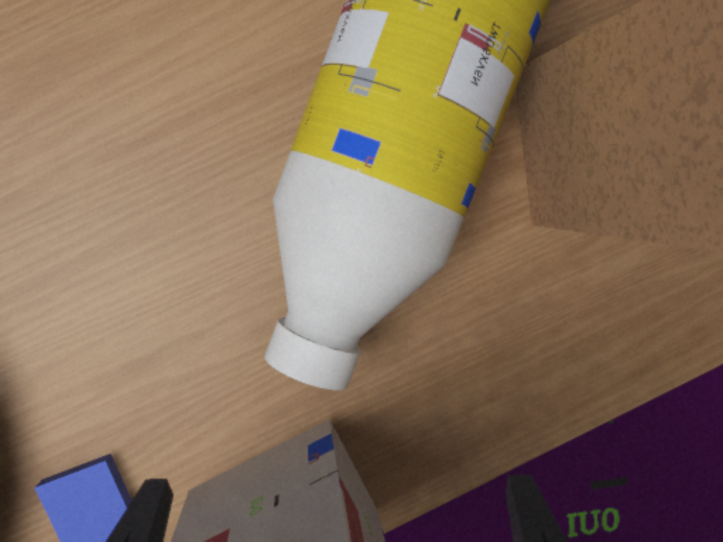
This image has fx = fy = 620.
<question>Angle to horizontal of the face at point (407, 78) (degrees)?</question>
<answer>11 deg</answer>
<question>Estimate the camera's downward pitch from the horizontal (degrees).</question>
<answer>80 deg</answer>
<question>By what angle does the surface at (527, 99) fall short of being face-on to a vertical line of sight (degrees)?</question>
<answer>90 deg</answer>
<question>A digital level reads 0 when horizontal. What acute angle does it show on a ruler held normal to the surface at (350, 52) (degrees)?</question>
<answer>39 deg</answer>
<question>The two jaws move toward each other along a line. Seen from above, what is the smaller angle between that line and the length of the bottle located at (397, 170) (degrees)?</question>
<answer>67 deg</answer>
